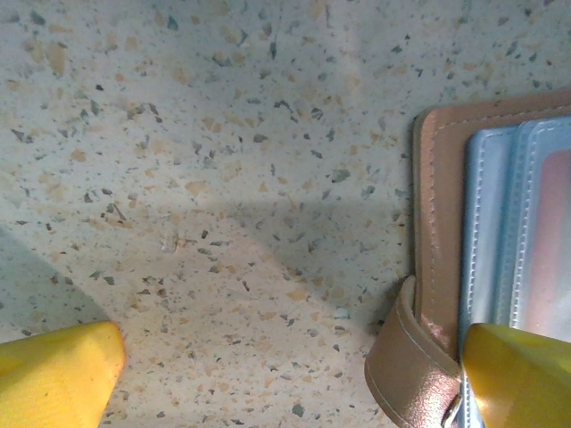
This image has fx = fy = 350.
Question: Sideways move to line up with the strap located at [413, 378], please.
(A) right: 3.0 cm (B) left: 3.0 cm
Answer: A

